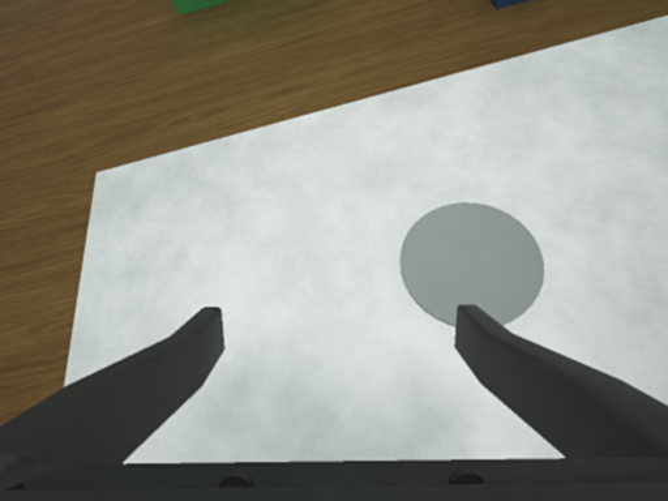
What depth would a depth sensor at the camera report for the spot at (221, 52)?
Approximately 1.419 m.
How distant is the coaster at (471, 262) from the spot at (118, 298)?
It comes to 0.284 m.
whether the spot at (206, 88) is farther from the viewer than the coaster at (471, 262)
yes
